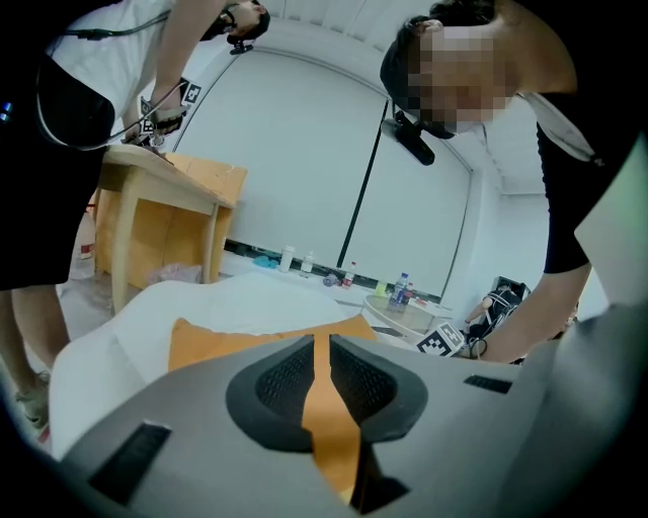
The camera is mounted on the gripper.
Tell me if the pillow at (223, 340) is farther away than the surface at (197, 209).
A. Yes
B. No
B
